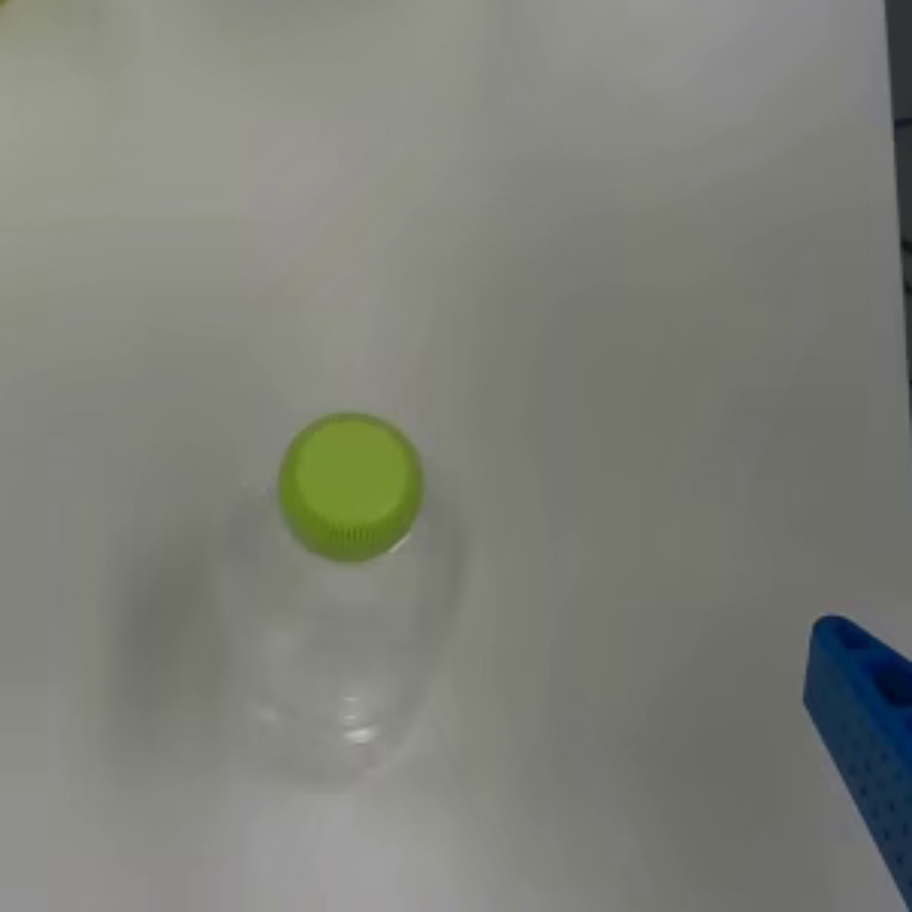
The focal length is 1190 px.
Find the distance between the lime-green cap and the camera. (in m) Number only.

0.25

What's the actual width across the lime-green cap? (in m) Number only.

0.03

